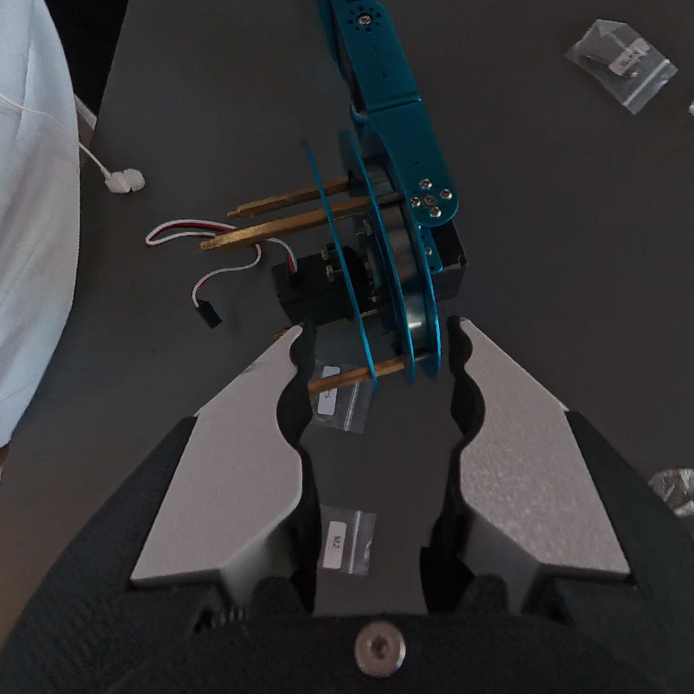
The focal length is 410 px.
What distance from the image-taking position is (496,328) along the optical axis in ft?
0.841

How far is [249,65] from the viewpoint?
282 mm

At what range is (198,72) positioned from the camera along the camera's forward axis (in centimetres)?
28.3

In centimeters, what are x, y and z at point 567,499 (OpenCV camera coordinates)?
(3.9, 2.7, 6.9)

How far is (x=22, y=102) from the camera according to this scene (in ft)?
0.755

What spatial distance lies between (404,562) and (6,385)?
9.59 inches

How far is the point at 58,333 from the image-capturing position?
0.266 m

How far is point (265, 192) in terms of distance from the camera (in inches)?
10.76

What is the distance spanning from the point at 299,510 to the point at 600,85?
33.4 cm

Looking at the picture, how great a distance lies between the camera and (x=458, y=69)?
0.274m

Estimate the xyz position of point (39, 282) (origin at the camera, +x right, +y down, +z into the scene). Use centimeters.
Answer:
(-16.8, -3.5, 25.0)

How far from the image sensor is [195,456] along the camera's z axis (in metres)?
0.085

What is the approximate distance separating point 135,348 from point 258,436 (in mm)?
210

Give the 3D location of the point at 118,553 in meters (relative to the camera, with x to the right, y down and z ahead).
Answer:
(-0.035, 0.033, 0.068)

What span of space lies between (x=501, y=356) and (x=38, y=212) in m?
0.259

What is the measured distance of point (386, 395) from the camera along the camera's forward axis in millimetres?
256

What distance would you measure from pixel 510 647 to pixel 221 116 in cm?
31.1
